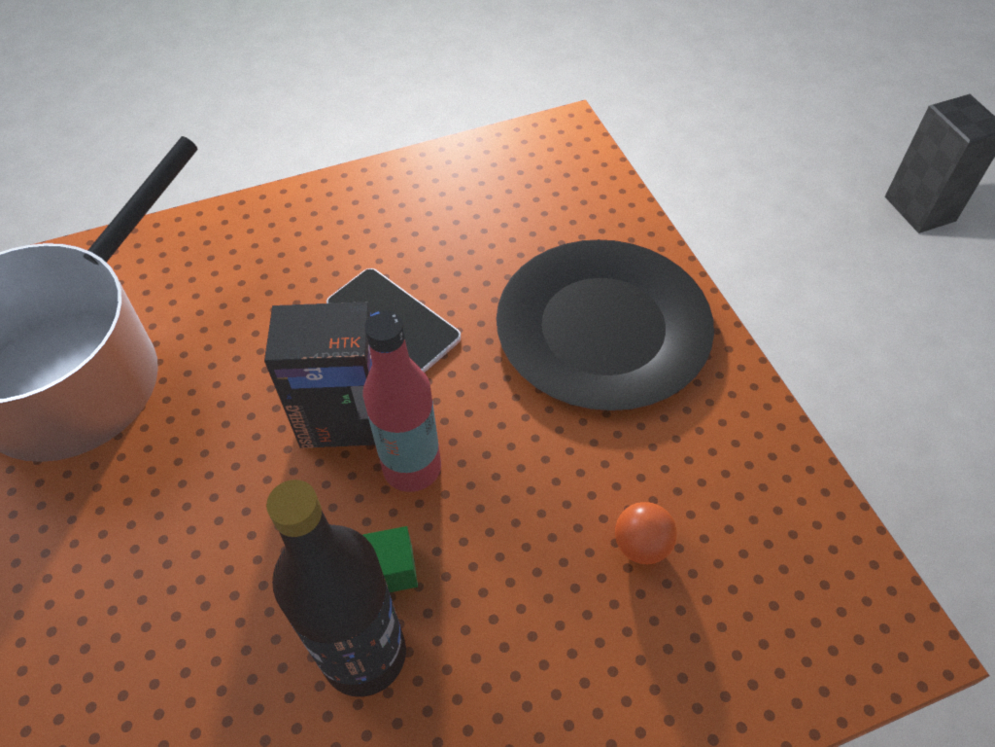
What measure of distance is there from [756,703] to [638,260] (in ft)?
1.651

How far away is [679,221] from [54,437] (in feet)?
4.781

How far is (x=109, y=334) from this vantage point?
820mm

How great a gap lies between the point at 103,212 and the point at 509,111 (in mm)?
1018

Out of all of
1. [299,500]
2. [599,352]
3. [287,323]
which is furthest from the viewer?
[599,352]

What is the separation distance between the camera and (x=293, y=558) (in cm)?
54.7

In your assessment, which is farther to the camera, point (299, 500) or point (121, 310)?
point (121, 310)

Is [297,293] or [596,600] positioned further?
[297,293]

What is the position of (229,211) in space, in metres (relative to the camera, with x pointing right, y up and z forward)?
(-0.340, 0.206, 1.077)

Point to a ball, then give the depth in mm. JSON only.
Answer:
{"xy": [645, 533], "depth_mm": 760}

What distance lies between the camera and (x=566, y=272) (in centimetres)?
99.8

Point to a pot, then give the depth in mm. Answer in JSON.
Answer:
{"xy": [66, 328], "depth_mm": 967}

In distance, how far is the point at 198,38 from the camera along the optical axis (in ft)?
7.800

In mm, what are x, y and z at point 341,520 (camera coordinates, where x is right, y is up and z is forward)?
(-153, -144, 830)

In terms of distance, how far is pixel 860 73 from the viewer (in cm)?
224.5

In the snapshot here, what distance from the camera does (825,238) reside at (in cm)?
190.7

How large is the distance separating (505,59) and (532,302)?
153.5cm

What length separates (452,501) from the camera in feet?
2.756

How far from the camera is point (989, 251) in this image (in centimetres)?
187.8
